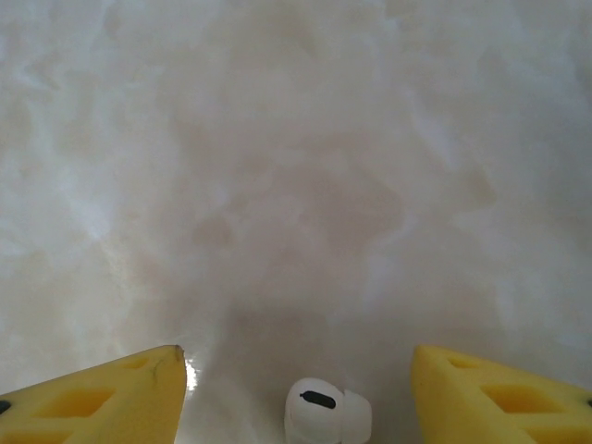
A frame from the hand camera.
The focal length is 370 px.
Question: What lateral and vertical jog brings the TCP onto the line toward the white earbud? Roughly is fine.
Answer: 1 centimetre to the right / 1 centimetre down

